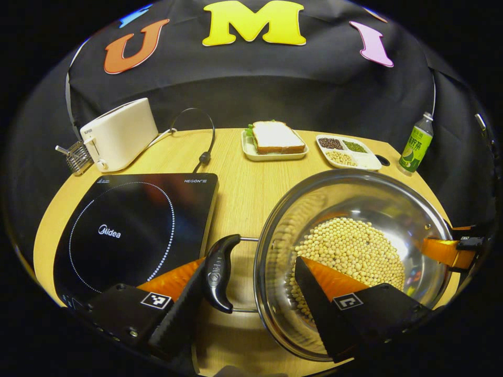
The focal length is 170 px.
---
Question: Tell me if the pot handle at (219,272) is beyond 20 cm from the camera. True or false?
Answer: False

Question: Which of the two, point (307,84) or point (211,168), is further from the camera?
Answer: Point (307,84)

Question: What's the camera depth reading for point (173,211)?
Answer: About 18.2 cm

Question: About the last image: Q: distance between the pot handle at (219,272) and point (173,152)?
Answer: About 36.4 cm

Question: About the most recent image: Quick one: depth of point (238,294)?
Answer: About 15.2 cm

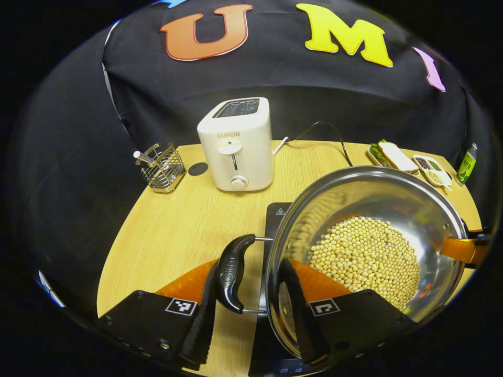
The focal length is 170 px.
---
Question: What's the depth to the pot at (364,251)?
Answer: About 16.5 cm

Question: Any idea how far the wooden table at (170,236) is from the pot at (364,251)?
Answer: About 31.0 cm

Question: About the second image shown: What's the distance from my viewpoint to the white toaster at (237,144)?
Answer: About 24.6 cm

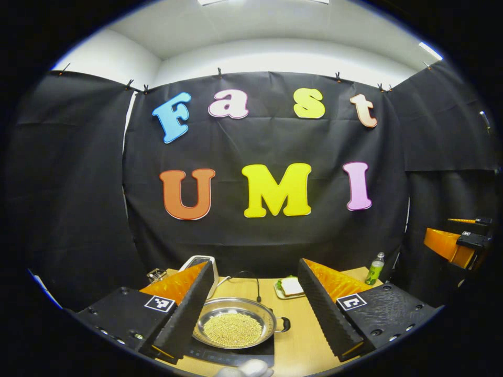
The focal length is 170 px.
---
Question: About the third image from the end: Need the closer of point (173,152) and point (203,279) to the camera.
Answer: Point (203,279)

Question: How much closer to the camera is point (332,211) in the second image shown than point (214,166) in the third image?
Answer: 62.6 cm

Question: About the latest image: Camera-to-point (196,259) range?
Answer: About 66.9 cm

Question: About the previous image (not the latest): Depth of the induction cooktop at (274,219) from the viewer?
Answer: About 22.6 cm

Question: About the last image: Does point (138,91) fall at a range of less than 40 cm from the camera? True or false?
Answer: False

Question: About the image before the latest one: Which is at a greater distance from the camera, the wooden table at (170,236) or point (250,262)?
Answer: The wooden table at (170,236)

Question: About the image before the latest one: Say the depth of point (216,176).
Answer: About 30.7 cm

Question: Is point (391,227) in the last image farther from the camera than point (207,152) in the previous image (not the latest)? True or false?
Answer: True

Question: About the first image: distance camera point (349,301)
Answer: About 6.0 cm

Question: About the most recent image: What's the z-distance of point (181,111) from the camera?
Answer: About 81.8 cm

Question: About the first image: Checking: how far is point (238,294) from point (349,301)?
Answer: About 13.2 cm

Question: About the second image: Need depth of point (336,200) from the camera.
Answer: About 18.8 cm

